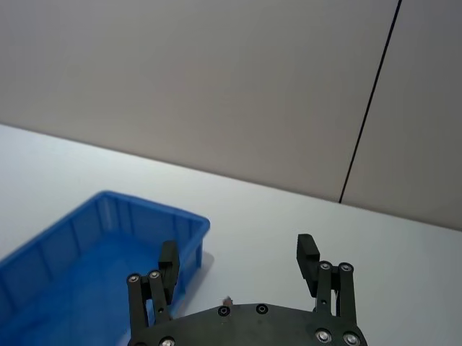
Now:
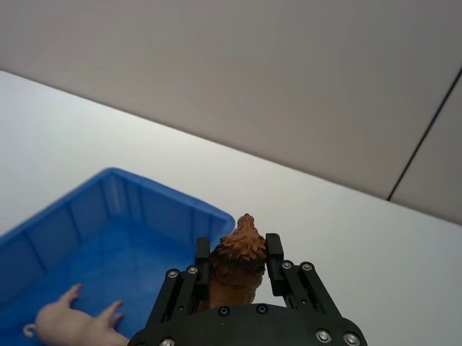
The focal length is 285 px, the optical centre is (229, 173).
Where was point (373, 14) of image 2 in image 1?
[302, 59]
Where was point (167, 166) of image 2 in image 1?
[149, 190]
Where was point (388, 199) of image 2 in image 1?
[340, 202]
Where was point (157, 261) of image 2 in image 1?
[146, 264]
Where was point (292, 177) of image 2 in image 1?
[257, 191]
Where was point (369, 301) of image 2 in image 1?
hidden
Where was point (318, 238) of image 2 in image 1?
[280, 236]
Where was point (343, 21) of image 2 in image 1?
[281, 64]
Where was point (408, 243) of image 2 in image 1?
[353, 233]
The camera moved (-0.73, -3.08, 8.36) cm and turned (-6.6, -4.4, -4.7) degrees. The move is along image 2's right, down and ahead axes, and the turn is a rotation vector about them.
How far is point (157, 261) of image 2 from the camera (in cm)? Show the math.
Same point in image 1: (146, 264)
Lens distortion: small
With the camera's turn undone = (146, 264) rotated by (6.6, 4.4, 4.7) degrees = (166, 222)
Shift in y = 222 - 261 = -39 px
Pixels from centre = 222 - 173 = 49 px
Depth = (focal length · move down - pixels from centre · move ahead) / shift = (285 · (-3.08) - 49 · 8.36) / (-39) = (-877.8 - 409.64) / (-39) = -1287.44 / (-39) = 33.0 cm
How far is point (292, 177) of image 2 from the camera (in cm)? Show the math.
Same point in image 1: (257, 191)
Lens distortion: small
With the camera's turn undone = (257, 191) rotated by (6.6, 4.4, 4.7) degrees = (279, 161)
Shift in y = 161 - 177 = -16 px
Pixels from centre = 161 - 173 = -12 px
Depth = (focal length · move down - pixels from centre · move ahead) / shift = (285 · (-3.08) - (-12) · 8.36) / (-16) = (-877.8 - (-100.32)) / (-16) = -777.48 / (-16) = 48.6 cm
